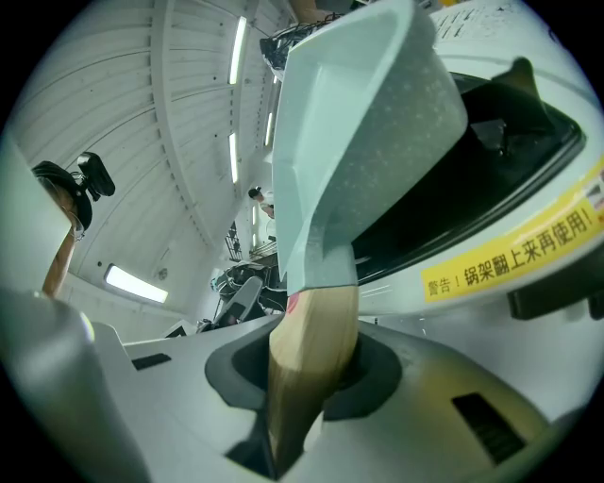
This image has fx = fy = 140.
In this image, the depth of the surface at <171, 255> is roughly 2.2m.
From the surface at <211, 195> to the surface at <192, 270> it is 1.9m.
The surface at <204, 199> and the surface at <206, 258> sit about 1.7m from each other.
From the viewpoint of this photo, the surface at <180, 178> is 1.8m away.
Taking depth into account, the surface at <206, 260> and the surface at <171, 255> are 1.4m apart.
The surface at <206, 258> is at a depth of 3.5m.
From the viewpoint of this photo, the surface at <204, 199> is 2.9m away.
